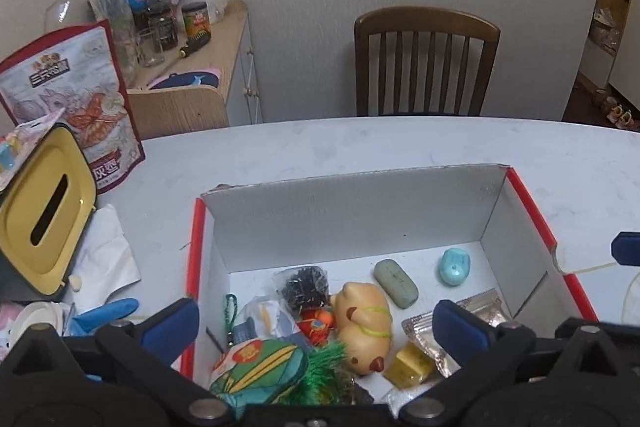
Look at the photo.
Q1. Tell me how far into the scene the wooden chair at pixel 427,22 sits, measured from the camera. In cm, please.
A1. 91.8 centimeters

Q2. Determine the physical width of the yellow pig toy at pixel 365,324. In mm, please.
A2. 45 millimeters

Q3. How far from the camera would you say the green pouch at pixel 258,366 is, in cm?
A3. 21.0 centimeters

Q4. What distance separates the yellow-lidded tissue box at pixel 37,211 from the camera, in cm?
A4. 30.1 centimeters

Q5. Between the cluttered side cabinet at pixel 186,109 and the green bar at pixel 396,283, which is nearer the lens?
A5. The green bar

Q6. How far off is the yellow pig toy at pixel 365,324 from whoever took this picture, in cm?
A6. 27.3 centimeters

